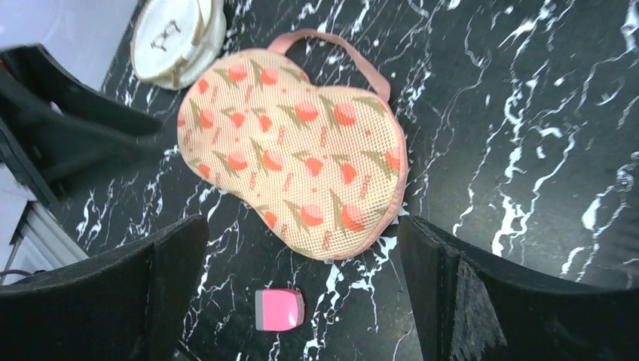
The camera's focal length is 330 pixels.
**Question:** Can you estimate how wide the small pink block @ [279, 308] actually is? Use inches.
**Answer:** about 2.2 inches

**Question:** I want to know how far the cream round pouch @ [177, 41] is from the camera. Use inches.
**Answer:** about 19.4 inches

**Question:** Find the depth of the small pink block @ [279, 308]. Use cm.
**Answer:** about 34.9 centimetres

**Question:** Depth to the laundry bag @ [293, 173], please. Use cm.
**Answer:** about 35.2 centimetres

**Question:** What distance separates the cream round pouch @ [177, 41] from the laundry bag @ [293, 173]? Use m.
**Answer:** about 0.311 metres

